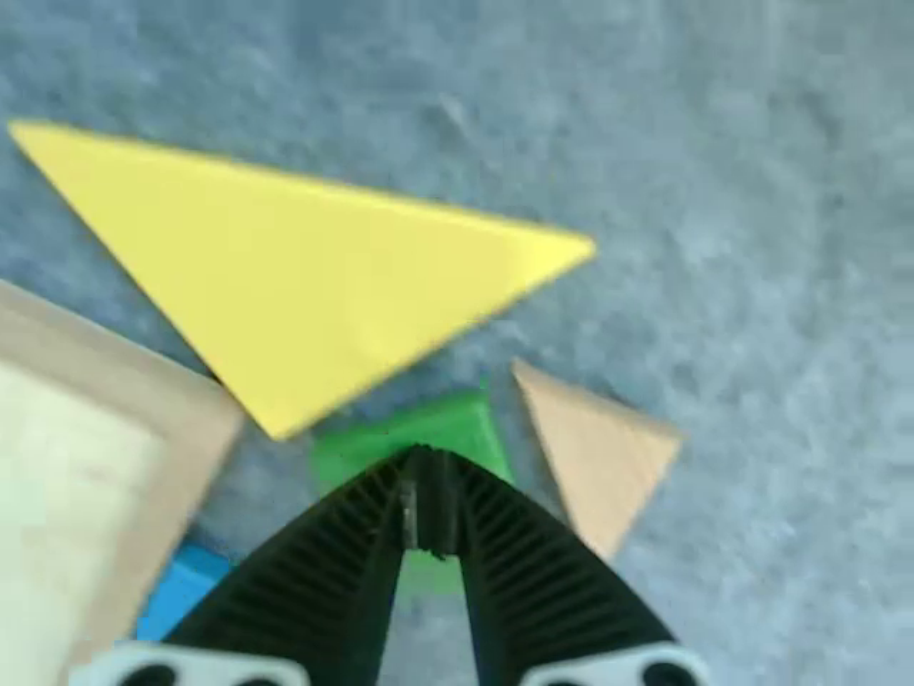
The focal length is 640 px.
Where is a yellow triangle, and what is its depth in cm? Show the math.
Position in the image: (309, 286)
Edges: (254, 415), (304, 177)
Apparent span = sqrt((304 - 254)**2 + (415 - 177)**2) = 243 px
Actual span ~ 4.4 cm
Distance from the camera = focal length * actual span / apparent span = 640 * 4.4 / 243 = 11.6 cm
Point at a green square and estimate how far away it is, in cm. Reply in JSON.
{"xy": [454, 422], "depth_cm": 11.9}
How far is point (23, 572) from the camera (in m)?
0.138
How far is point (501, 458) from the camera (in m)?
0.122
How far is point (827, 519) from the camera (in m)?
0.135
